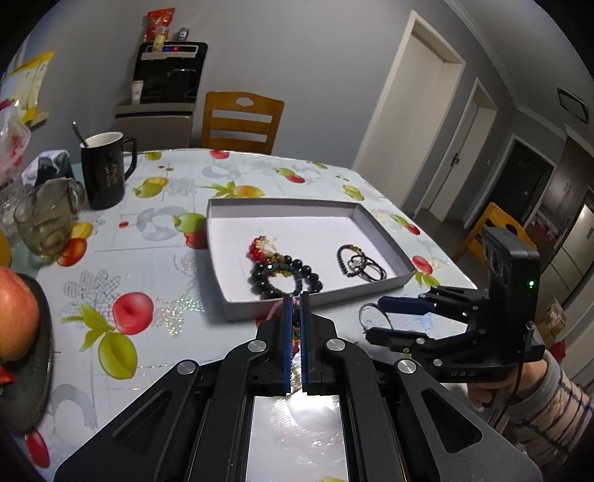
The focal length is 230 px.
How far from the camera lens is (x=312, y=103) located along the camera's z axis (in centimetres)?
131.4

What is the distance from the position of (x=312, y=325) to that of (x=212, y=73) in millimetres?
1419

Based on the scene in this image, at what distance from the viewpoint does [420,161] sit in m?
2.031

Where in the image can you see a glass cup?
(46, 219)

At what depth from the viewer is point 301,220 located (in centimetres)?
40.6

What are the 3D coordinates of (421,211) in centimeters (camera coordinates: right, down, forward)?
(181.5, -50.2, 298.6)

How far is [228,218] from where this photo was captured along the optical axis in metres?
0.354

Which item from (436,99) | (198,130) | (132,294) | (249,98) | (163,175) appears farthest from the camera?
(436,99)

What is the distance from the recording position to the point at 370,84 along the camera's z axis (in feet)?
4.298

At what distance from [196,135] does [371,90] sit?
127.1cm

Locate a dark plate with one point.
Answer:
(38, 365)

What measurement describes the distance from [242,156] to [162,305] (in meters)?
0.482

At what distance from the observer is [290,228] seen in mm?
380

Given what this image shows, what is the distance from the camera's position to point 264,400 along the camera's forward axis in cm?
17.0

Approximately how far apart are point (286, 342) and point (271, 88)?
1.473 meters

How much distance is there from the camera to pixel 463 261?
224.6 centimetres

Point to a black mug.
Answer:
[106, 171]

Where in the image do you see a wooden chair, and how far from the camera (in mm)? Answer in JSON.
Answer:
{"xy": [241, 122], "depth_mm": 1041}

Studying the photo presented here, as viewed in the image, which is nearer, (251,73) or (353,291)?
(353,291)

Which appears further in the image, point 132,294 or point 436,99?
point 436,99

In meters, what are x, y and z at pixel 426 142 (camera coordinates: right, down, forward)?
(1.324, -1.063, 1.923)
